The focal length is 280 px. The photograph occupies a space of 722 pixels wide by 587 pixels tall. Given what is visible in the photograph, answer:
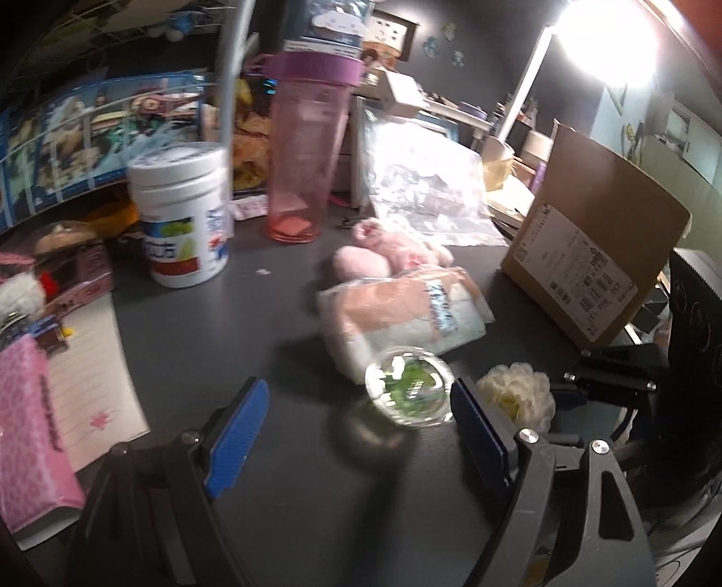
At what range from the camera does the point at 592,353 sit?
0.135 meters

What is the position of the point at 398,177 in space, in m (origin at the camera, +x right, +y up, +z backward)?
(0.043, 0.143, -0.284)

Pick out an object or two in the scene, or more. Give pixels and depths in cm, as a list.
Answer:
- dark worktop [217,325]: 15.9 cm
- pale pink furry plush [388,253]: 20.0 cm
- purple lid [314,68]: 13.6 cm

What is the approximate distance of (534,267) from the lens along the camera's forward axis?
0.799ft

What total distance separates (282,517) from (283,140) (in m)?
0.237

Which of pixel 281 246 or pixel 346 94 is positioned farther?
pixel 281 246

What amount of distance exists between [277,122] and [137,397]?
208 mm

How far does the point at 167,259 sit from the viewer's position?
15.4 cm

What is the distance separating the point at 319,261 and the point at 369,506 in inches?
7.33

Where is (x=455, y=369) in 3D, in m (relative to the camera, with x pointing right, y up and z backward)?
(0.063, -0.043, -0.172)

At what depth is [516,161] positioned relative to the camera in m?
0.533

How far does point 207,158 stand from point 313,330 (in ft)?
0.425

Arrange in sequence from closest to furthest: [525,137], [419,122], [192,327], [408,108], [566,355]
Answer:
[192,327] < [566,355] < [408,108] < [419,122] < [525,137]

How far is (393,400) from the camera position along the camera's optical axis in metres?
0.124

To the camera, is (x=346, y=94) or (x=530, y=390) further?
(x=346, y=94)

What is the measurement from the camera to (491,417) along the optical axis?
3.24 inches

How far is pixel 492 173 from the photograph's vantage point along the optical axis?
0.417 metres

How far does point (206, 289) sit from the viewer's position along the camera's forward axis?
0.179 metres
